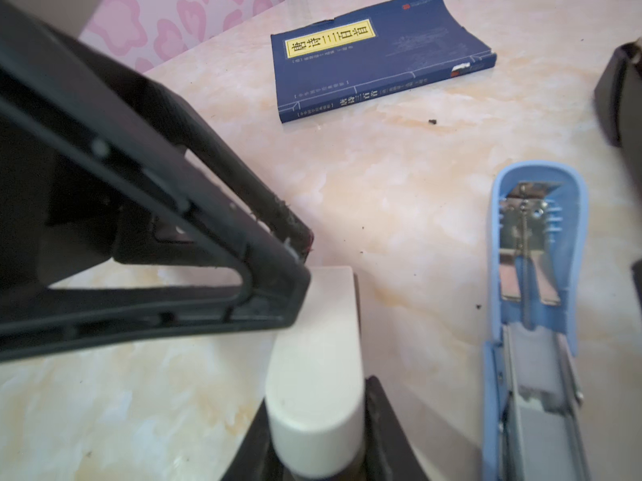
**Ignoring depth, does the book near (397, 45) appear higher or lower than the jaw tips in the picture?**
higher

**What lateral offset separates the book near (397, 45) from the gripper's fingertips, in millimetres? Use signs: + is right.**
76

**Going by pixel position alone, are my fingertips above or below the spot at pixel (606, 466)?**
above

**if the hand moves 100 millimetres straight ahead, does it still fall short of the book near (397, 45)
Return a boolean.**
true

